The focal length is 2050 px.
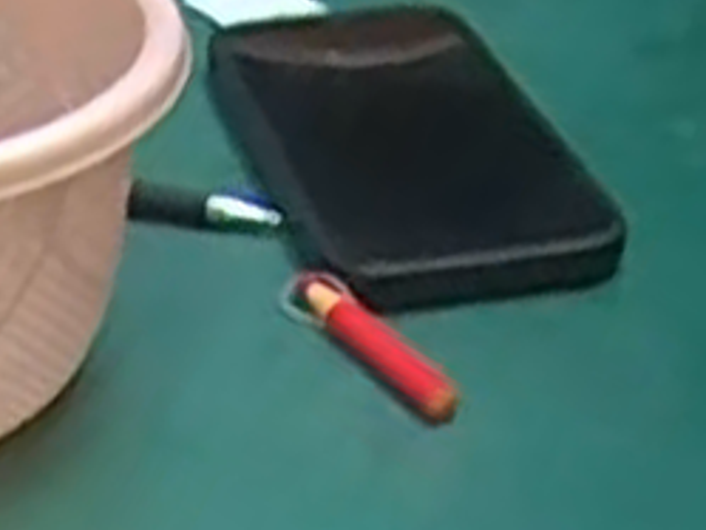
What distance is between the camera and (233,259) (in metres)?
0.518

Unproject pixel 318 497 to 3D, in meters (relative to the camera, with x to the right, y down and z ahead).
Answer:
(-0.007, 0.050, 0.444)

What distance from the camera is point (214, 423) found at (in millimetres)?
463

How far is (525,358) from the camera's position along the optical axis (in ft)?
1.550

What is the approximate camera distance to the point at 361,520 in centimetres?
43.5

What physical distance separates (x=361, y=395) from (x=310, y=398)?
0.012m

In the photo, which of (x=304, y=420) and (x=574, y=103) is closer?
(x=304, y=420)

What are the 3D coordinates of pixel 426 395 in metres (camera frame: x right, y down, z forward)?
(0.016, 0.029, 0.460)

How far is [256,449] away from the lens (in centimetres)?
45.7

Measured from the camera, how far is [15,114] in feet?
1.628

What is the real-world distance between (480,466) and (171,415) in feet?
0.240

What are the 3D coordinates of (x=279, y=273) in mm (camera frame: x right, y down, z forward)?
(-18, 2, 510)

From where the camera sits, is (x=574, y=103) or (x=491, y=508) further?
(x=574, y=103)

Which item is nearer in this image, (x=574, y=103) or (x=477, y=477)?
(x=477, y=477)

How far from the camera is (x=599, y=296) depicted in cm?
50.7

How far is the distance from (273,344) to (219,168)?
95 mm

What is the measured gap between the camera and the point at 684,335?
489 mm

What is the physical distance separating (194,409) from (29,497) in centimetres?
5.0

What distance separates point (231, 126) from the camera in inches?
22.48

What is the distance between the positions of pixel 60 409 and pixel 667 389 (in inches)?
5.37
